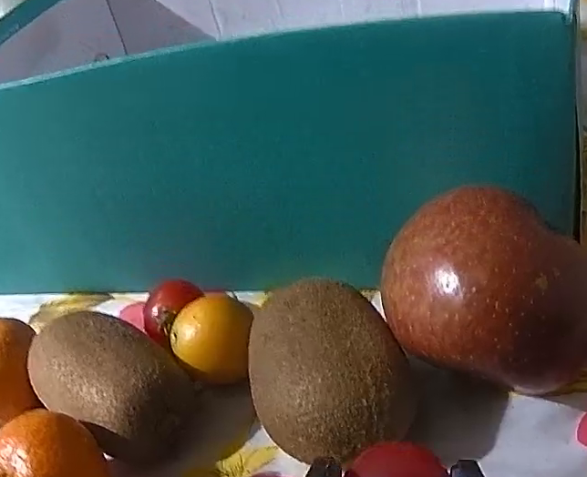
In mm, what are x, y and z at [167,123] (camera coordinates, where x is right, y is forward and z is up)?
(-44, 230, 40)

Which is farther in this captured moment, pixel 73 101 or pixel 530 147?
pixel 73 101

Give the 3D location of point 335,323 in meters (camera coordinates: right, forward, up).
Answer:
(0.013, 0.204, -0.026)

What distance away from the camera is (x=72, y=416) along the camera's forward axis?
0.710ft

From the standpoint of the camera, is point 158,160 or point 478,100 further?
point 158,160

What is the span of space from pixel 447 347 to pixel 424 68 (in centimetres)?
8.2

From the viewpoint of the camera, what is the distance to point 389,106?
0.674 ft

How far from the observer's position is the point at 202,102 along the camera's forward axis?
0.220 metres

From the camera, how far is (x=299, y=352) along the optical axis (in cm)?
19.7

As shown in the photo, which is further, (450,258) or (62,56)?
(62,56)

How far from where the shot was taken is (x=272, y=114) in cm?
21.7

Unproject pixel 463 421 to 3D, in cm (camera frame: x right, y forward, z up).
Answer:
(5.3, 20.4, -5.7)

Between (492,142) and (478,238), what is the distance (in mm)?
41

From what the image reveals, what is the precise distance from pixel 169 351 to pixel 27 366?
0.195 ft

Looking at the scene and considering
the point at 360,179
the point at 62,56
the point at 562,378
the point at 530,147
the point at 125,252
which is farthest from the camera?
the point at 62,56

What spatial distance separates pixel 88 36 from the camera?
42.1 centimetres

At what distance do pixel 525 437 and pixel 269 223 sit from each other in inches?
4.61

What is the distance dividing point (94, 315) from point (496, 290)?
14.6cm

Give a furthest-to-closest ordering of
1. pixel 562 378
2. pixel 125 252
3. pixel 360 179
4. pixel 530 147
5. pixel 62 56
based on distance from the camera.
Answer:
1. pixel 62 56
2. pixel 125 252
3. pixel 360 179
4. pixel 530 147
5. pixel 562 378

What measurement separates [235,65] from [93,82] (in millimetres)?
54

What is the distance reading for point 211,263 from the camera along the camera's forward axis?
0.271 metres

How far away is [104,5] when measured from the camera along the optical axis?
429 millimetres

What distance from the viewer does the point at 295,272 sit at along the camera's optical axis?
0.263m
